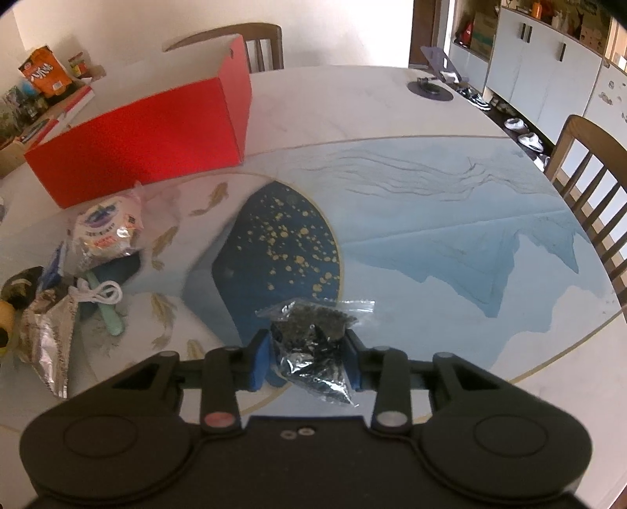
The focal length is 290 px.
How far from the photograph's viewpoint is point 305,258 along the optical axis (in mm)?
229

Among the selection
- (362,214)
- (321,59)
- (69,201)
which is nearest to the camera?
(362,214)

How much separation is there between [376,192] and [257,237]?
0.119 metres

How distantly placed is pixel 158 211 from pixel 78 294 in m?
0.120

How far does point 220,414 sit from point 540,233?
0.320 metres

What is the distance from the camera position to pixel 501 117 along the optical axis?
1783mm

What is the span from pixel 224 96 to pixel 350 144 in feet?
0.499

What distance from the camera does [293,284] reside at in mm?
217

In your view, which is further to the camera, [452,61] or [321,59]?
[452,61]

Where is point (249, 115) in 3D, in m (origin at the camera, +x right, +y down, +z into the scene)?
(-0.080, -0.210, 0.361)

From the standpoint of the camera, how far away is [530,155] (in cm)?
147.9

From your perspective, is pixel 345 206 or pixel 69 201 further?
pixel 69 201

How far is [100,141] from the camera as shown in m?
0.231

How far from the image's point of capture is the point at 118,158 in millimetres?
258

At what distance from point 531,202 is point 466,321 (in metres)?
0.190

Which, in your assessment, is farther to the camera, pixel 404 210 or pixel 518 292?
pixel 404 210

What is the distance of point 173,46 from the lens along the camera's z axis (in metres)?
0.763

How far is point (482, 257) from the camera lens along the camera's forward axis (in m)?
0.220

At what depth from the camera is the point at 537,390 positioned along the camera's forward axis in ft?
0.499

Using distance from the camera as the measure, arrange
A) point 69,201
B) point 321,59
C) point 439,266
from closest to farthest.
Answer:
point 439,266 → point 69,201 → point 321,59

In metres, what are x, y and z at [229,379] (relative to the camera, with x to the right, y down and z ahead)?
(-0.022, 0.031, 0.075)

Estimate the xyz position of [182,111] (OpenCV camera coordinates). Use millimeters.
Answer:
(-118, -147, 229)

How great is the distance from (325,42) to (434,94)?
31.84 inches
